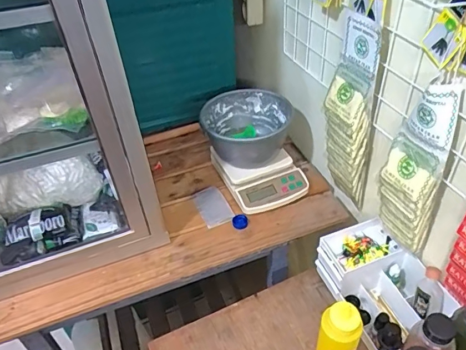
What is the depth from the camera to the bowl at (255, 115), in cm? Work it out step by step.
Edge pixels: (199, 119), (292, 119)
Physical size parallel to the image plane ≈ 21.1 cm
Size in the image = 292 − 199 = 93 px
Focal length ≈ 420 px
Depth = focal length × physical size / size in the image = 420 × 21.1 / 93 = 95.3 cm
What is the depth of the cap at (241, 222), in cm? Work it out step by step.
Edge pixels: (231, 221), (248, 221)
Physical size parallel to the image plane ≈ 3.4 cm
Size in the image = 248 − 231 = 17 px
Depth = focal length × physical size / size in the image = 420 × 3.4 / 17 = 84.0 cm
